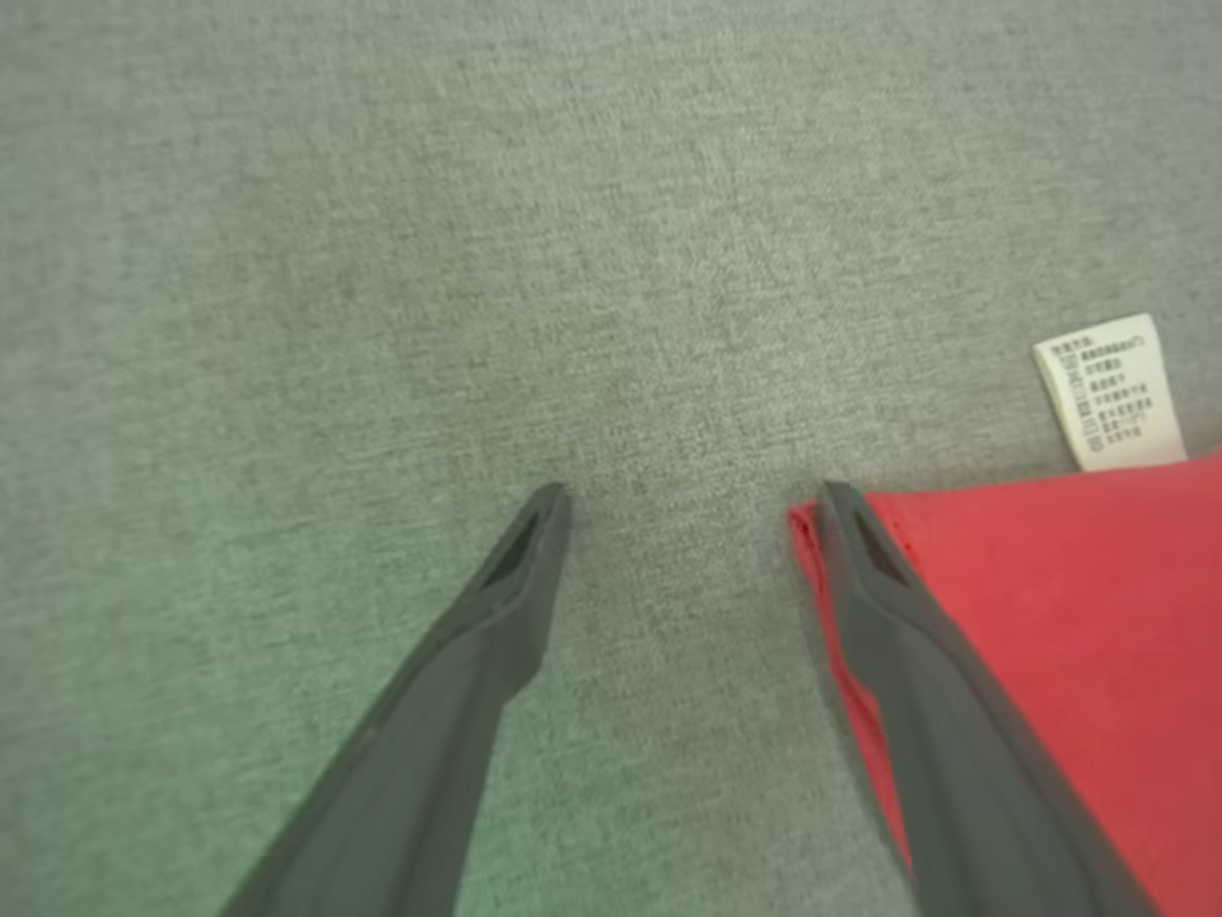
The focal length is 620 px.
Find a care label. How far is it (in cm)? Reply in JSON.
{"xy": [1111, 391], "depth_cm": 12.2}
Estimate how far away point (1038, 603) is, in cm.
11.6
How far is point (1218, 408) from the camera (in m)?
0.129
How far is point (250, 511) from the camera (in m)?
0.092
